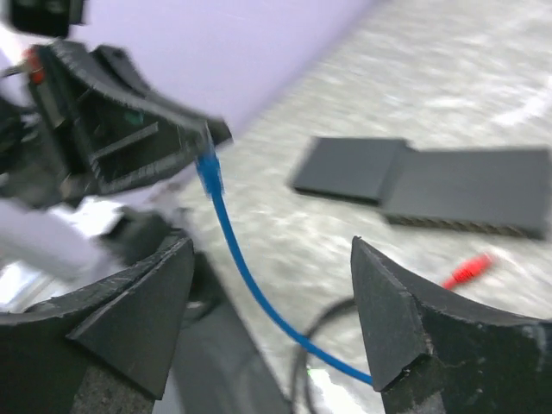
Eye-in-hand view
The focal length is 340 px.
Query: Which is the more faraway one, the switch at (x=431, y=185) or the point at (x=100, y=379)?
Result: switch at (x=431, y=185)
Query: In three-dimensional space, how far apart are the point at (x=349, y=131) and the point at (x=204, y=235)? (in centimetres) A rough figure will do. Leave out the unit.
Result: 30
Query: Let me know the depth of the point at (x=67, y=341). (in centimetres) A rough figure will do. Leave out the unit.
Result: 6
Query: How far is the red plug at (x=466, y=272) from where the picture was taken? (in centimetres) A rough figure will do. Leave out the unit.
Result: 33
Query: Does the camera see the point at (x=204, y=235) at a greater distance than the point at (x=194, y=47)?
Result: No.
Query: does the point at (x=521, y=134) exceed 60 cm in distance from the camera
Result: No.
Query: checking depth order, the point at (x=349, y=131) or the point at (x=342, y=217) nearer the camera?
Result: point at (x=342, y=217)
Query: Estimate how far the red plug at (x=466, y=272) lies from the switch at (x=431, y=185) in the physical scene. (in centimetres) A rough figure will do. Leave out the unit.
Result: 10
